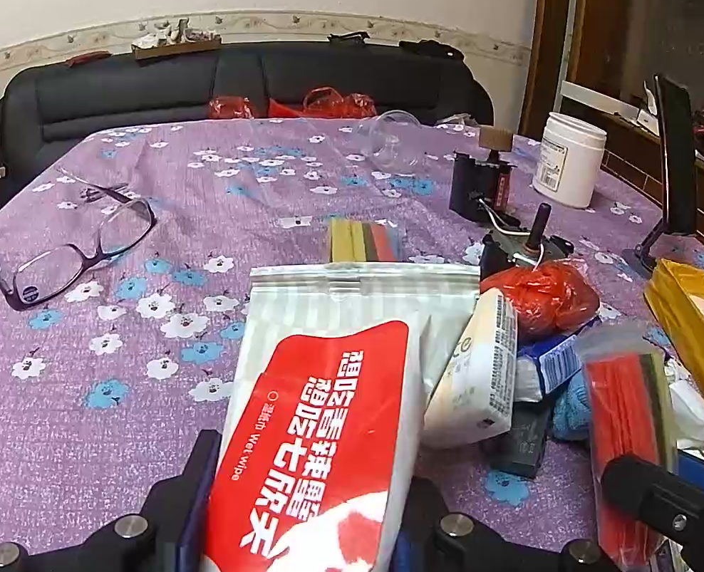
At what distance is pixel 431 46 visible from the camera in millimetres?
1574

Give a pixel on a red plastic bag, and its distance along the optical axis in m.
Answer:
(544, 289), 0.203 m

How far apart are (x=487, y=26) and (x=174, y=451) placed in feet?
6.808

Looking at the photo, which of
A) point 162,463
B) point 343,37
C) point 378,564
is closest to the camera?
point 378,564

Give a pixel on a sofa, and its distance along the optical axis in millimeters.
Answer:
(238, 82), 1332 millimeters

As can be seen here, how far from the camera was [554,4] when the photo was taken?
1377mm

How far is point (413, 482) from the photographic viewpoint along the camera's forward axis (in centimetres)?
9.3

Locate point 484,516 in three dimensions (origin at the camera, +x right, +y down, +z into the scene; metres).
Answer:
(0.058, 0.094, 0.159)

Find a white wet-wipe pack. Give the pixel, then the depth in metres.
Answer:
[316, 417], 0.097 metres

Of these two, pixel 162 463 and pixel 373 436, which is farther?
pixel 162 463

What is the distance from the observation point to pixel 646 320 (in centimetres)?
31.5

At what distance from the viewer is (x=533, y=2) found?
162.8cm

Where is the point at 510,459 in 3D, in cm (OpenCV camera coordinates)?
(7.3, 7.4, 17.5)

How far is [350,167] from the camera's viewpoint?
0.503m

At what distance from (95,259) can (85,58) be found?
146.7 centimetres

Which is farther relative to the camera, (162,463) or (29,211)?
(29,211)

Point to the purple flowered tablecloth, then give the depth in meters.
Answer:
[10, 404], 0.167 meters

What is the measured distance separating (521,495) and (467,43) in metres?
1.970

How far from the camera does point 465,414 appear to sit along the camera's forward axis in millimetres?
164

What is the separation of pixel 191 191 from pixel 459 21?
175.1cm

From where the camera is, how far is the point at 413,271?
13.1 centimetres
